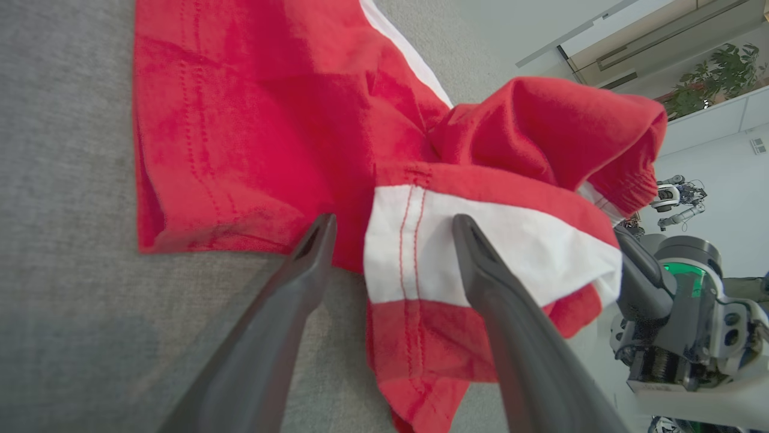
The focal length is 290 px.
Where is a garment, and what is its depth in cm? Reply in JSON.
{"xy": [297, 122], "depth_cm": 10.7}
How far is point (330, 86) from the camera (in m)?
0.097
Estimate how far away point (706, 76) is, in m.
2.818
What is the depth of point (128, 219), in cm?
8.0
